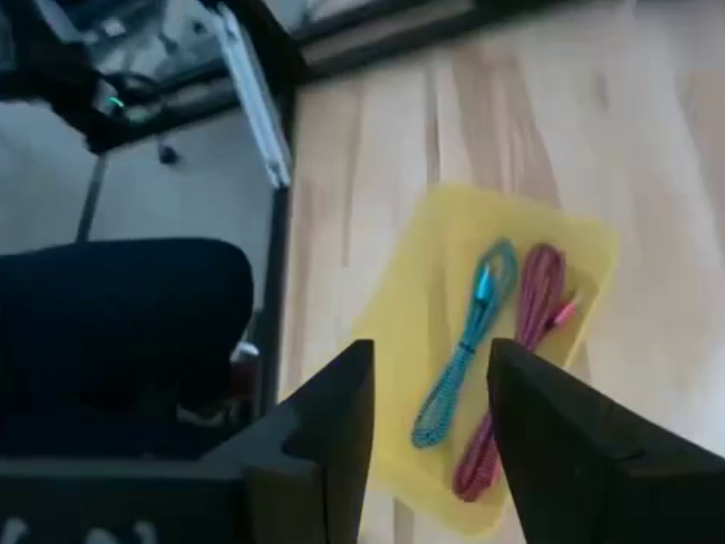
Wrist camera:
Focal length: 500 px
Depth reading at the tray seen at (424,445)?
319 millimeters.
Depth reading at the spot at (680,320)?
286 millimeters.
Depth reading at the spot at (436,453)?
315 millimeters.
